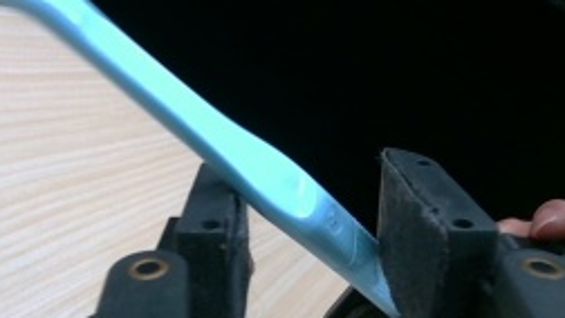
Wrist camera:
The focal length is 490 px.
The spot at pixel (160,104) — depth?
8.4cm
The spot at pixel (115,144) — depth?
40.8cm
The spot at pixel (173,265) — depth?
7.0cm
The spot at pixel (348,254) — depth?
10.2cm
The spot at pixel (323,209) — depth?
10.0cm
